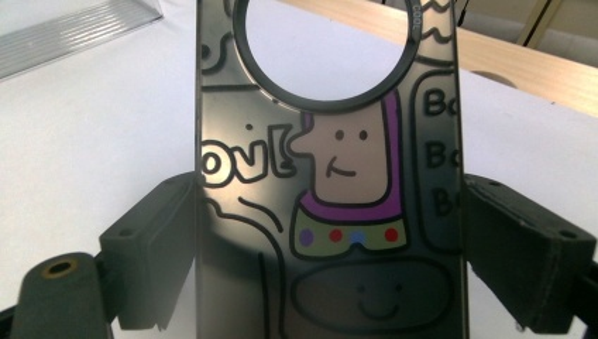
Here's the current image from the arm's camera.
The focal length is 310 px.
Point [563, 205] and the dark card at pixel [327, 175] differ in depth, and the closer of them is the dark card at pixel [327, 175].
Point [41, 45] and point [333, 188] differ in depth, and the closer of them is point [333, 188].
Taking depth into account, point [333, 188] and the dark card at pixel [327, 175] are 0.4 cm apart.
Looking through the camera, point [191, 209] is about 8.4 cm away.
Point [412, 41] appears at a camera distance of 8.3 cm.
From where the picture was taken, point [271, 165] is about 8.2 cm away.
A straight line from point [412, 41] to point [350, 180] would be 4.1 cm long.
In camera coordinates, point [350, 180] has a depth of 8.0 cm.
